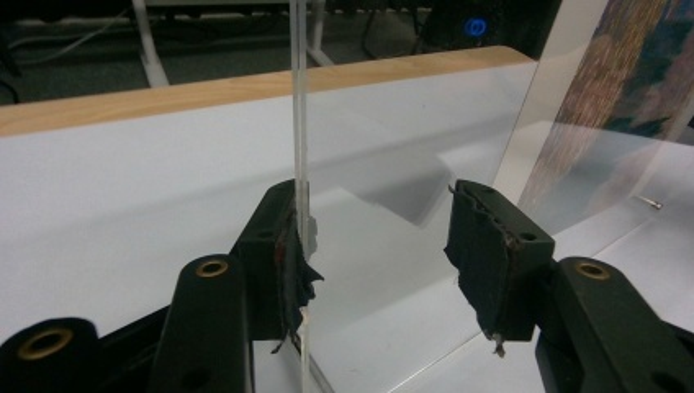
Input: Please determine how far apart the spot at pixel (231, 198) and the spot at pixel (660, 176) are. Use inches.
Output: My estimate is 16 inches.
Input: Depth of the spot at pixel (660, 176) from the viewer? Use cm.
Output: 36 centimetres or so.
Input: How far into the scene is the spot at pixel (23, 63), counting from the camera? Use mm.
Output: 1412 millimetres.
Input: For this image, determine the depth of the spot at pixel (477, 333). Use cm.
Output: It's about 20 centimetres away.
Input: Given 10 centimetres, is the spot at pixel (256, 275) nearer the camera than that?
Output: Yes.
